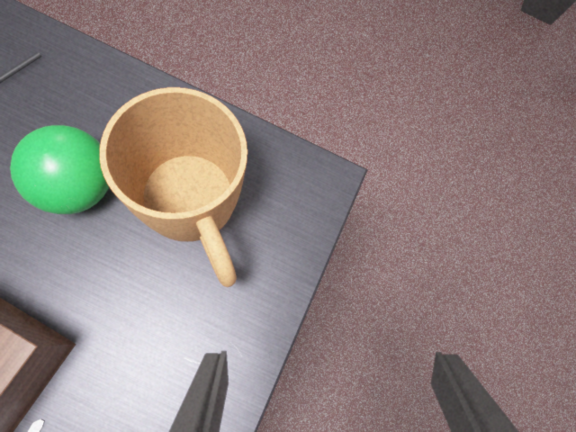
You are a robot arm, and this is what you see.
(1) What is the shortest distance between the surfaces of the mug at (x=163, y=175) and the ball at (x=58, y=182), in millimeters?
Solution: about 11mm
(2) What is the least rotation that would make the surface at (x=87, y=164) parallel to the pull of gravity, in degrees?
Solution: about 41 deg
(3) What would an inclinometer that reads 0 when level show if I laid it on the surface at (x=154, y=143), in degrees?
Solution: about 85 deg
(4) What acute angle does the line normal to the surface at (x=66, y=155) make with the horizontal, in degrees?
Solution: about 67 deg
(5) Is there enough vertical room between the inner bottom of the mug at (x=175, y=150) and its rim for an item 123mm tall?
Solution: no
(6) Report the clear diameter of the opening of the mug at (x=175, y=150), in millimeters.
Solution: about 72mm
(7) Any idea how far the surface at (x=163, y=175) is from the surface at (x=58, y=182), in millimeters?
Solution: about 74mm
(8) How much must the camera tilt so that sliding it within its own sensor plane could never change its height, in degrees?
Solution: about 18 deg
